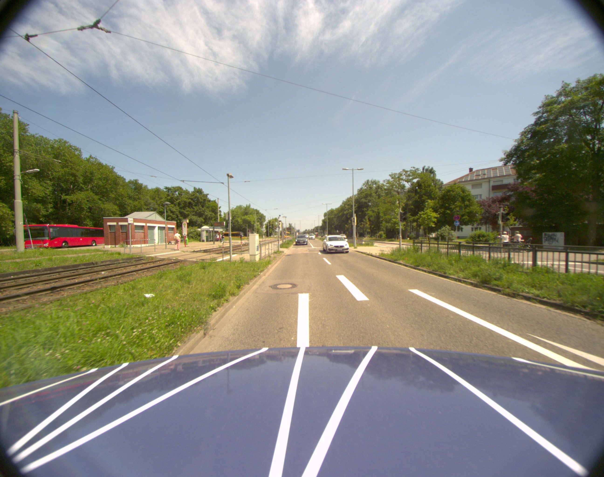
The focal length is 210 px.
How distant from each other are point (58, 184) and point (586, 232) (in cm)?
8522

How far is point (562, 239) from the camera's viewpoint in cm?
1696

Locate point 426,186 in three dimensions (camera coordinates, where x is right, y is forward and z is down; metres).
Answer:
(25.82, 44.32, -11.38)

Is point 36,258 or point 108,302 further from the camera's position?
point 36,258

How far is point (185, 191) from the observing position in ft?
201

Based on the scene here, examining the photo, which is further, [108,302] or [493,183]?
[493,183]

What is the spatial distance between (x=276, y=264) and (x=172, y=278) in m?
6.18

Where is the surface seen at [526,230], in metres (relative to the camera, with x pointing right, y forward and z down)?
(25.94, 24.64, -1.23)

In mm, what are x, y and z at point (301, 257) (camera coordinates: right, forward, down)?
(-117, 15817, 1215)

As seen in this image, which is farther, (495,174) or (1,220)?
(495,174)

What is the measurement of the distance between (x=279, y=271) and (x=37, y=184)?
49.9 metres

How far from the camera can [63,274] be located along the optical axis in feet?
28.9

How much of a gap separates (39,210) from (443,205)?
240 feet

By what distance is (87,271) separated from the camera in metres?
9.80

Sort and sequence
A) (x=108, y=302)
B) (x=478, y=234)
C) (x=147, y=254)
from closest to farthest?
(x=108, y=302)
(x=147, y=254)
(x=478, y=234)

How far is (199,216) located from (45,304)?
2450 inches

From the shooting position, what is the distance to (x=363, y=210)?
7009 centimetres

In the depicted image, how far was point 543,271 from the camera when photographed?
5474 mm

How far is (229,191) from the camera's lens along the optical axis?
10.8 m

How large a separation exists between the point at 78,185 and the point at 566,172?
262ft

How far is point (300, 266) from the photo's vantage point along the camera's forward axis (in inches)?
399

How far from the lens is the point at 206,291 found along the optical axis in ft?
16.7

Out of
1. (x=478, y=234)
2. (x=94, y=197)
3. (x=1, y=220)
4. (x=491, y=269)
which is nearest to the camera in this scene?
(x=491, y=269)
